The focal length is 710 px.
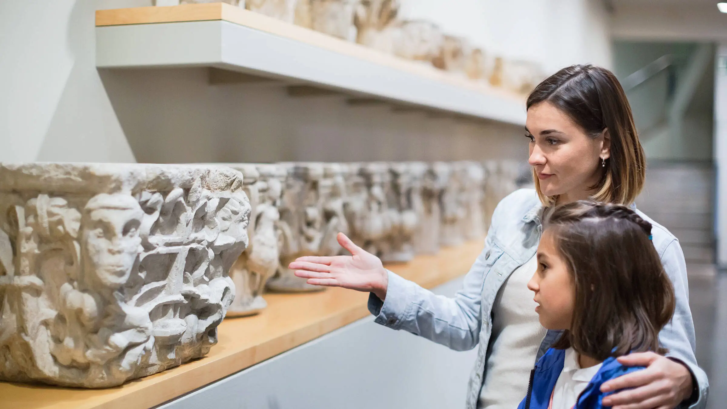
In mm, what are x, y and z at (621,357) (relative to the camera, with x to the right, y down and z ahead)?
(423, 252, 1168)

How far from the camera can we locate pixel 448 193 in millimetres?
4102

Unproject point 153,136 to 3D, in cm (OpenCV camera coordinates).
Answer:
(-71, -23, 242)

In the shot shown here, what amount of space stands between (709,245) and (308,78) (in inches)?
274

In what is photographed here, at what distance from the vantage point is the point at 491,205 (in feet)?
16.4

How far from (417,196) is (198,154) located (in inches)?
54.1

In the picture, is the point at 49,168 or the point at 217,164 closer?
the point at 49,168

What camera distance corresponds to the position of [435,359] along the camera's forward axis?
9.57 ft

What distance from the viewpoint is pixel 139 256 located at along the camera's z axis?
4.97 feet

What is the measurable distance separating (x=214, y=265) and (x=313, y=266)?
0.35m

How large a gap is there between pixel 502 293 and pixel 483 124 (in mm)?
4259

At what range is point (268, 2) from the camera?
2.48 m

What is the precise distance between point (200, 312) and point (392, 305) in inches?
19.4

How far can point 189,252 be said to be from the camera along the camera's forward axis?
171 cm

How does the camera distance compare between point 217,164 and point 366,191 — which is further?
point 366,191

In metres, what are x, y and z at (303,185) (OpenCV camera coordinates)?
(-0.22, -0.07, 2.66)

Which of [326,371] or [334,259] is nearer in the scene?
[334,259]

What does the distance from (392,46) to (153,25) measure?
5.72 ft

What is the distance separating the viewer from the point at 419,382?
2785 millimetres

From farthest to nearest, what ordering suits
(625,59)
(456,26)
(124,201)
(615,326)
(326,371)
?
(625,59) > (456,26) > (326,371) > (124,201) > (615,326)

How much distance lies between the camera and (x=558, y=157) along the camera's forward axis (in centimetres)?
152

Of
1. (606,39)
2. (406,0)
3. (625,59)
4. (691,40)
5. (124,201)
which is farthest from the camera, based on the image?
(625,59)

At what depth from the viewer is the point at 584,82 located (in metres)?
1.51
